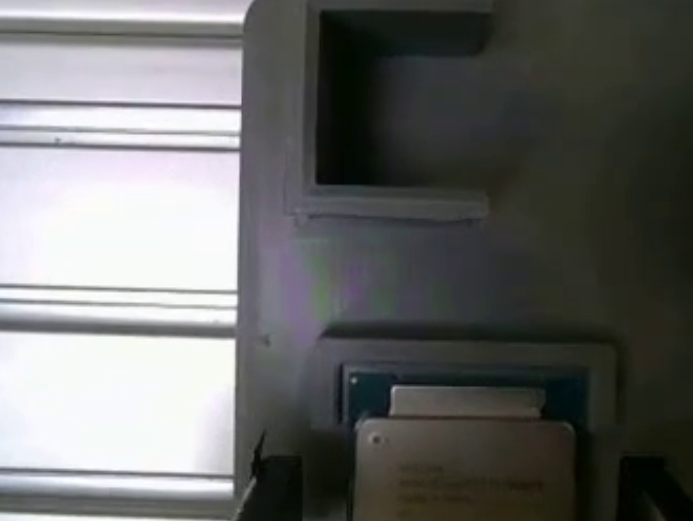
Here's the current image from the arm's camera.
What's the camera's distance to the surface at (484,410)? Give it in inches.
6.2in
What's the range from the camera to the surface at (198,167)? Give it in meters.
0.178m
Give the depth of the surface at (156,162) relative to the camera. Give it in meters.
0.179m
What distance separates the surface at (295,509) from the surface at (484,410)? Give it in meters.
0.041m
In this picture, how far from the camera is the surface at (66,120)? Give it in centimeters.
18.1cm
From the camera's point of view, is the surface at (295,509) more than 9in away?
no
